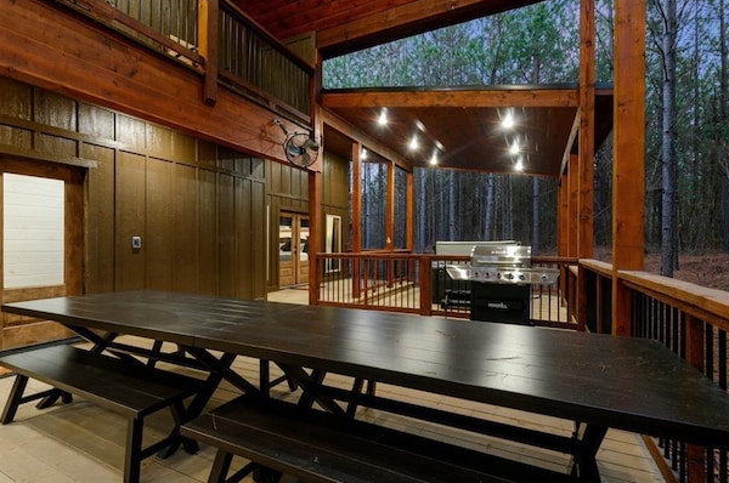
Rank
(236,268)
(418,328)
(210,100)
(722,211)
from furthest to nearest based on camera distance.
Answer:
1. (722,211)
2. (236,268)
3. (210,100)
4. (418,328)

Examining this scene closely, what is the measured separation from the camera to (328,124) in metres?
5.85

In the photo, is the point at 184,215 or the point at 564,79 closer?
the point at 184,215

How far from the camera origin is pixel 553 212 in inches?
595

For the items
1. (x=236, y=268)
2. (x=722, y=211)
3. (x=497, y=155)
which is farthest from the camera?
(x=722, y=211)

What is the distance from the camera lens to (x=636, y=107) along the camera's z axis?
2273 mm

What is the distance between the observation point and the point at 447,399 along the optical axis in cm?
256

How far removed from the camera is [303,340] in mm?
1488

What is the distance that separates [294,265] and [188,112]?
5508 millimetres

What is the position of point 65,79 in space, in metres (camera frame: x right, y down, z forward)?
(-2.06, -1.11, 2.46)

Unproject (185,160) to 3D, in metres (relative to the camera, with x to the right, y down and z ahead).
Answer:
(-2.55, -1.14, 5.11)

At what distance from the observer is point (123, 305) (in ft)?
7.56

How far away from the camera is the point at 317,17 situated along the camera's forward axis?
227 inches

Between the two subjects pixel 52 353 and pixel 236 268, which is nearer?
pixel 52 353

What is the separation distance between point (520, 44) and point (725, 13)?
5.03 m

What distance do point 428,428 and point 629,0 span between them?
9.69ft

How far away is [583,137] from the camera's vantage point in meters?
4.24

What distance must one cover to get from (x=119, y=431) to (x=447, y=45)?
14.8m

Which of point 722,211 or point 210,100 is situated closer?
point 210,100

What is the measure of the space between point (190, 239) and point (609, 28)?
1322 centimetres

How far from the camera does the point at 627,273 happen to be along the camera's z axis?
2.19 m

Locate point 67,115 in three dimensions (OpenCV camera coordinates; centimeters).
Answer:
(-316, -133, 381)

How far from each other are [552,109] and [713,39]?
10.8m
